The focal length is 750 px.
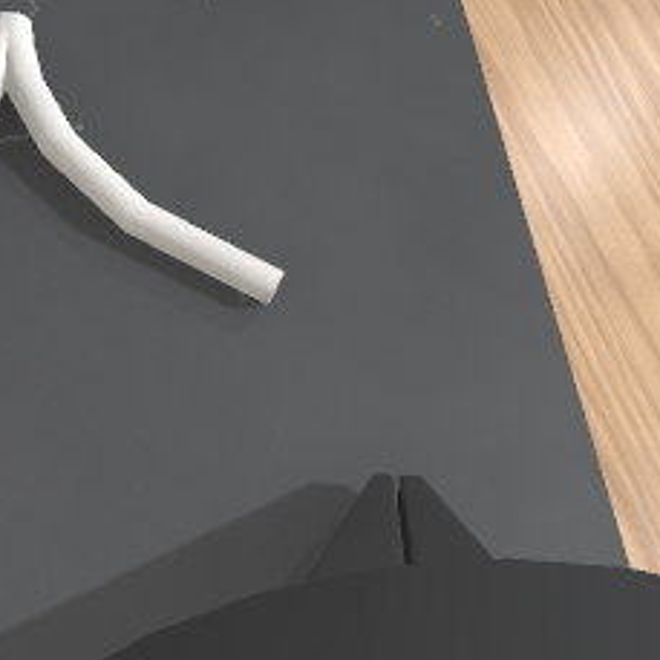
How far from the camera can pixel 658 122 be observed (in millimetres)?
181

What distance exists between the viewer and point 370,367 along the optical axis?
13.2 centimetres

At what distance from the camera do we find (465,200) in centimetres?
15.2

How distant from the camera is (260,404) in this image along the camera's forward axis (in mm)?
124

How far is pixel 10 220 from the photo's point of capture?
0.125m

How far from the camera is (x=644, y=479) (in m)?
0.139

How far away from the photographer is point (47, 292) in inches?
4.79

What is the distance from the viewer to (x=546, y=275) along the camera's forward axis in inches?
5.97

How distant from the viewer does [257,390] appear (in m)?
0.125
